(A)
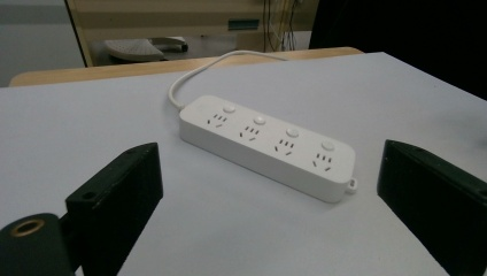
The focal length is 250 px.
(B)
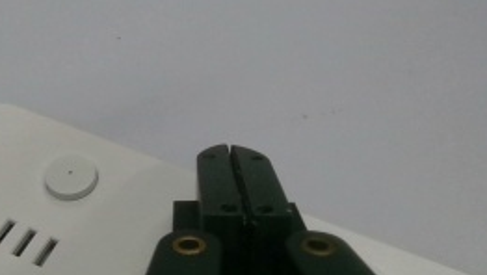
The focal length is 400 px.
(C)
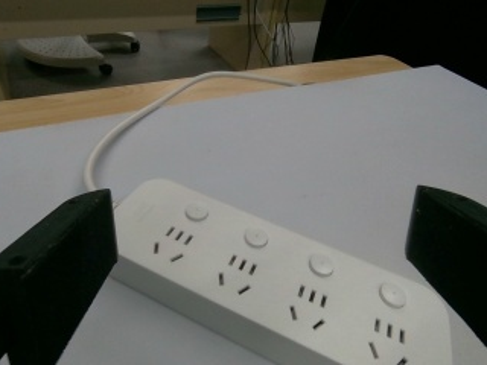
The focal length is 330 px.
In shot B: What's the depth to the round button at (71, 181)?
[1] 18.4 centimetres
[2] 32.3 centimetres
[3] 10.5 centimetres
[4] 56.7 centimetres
[3]
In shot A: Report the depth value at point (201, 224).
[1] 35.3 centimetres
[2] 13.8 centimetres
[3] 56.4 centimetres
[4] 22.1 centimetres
[4]
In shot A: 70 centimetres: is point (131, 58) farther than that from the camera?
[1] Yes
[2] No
[1]
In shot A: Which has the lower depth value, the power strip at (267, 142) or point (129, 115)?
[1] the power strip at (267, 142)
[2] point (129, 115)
[1]
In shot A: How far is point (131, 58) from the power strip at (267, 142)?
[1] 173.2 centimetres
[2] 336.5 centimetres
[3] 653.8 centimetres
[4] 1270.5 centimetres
[1]
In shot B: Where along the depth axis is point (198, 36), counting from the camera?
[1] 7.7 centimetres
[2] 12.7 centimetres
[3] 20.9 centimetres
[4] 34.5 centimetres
[3]
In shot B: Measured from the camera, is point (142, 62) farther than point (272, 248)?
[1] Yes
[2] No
[1]
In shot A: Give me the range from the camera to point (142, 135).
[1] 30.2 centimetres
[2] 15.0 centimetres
[1]
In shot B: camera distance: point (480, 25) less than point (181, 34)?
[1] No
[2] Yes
[1]
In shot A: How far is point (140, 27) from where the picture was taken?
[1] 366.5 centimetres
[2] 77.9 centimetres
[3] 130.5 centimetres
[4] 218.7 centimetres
[3]
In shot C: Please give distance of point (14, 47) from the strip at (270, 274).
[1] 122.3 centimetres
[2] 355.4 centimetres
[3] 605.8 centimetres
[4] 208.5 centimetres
[4]
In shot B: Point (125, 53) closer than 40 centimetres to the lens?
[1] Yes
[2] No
[1]
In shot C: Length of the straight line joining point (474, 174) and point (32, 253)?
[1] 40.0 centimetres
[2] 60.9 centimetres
[1]
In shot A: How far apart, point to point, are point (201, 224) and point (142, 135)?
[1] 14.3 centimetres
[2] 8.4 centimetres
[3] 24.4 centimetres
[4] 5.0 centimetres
[1]
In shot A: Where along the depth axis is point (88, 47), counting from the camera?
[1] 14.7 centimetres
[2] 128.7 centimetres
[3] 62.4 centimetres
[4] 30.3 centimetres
[2]
